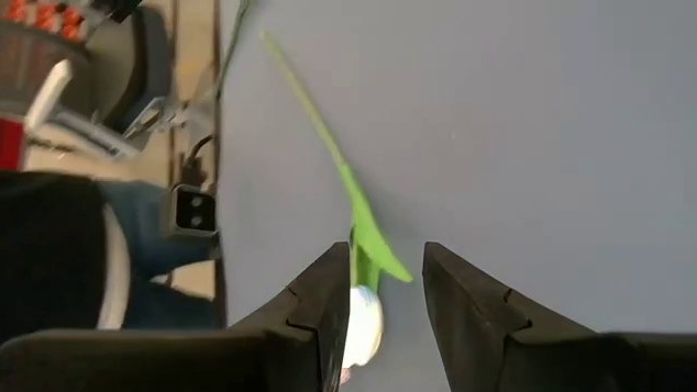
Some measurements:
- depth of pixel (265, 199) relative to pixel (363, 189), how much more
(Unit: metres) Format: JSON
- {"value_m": 0.057}
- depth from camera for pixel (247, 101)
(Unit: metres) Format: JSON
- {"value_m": 0.362}
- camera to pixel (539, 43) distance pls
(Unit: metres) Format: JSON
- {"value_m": 0.208}
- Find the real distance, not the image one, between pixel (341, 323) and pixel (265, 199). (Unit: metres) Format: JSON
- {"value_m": 0.249}
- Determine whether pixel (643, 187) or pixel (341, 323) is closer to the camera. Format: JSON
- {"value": "pixel (341, 323)"}
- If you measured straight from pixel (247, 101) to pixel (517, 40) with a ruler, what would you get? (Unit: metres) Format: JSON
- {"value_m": 0.253}
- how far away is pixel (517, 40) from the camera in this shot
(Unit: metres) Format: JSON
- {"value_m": 0.216}
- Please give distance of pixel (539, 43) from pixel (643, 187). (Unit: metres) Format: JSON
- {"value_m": 0.100}
